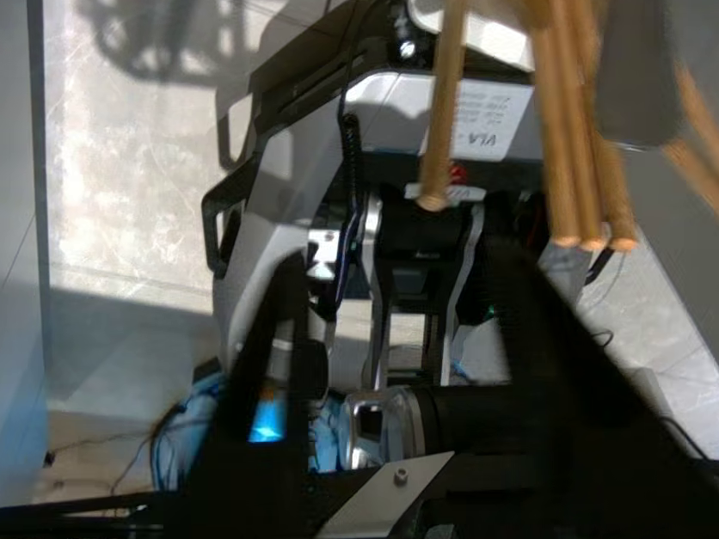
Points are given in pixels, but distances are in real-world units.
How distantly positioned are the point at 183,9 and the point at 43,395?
1.040m

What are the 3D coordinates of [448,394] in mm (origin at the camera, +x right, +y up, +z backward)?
(81, -116, -514)

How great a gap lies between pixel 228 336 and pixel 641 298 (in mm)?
958

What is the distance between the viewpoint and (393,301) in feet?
2.706

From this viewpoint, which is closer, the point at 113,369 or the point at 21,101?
the point at 21,101

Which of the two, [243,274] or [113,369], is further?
[113,369]

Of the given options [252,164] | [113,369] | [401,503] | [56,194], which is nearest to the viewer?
[401,503]

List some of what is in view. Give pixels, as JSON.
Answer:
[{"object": "flat grey handle", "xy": [631, 77]}]

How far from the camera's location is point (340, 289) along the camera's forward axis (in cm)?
86.2

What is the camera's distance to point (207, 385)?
4.432ft

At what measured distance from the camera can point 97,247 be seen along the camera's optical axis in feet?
3.388

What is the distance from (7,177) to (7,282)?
178 mm

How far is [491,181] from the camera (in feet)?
2.191

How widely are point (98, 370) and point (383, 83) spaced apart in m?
1.097

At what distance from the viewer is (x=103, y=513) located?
1.157 feet

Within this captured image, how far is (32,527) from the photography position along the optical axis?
33.7 centimetres

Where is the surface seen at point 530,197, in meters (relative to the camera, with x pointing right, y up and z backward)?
(0.235, 0.099, -0.779)

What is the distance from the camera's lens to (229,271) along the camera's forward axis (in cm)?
77.7
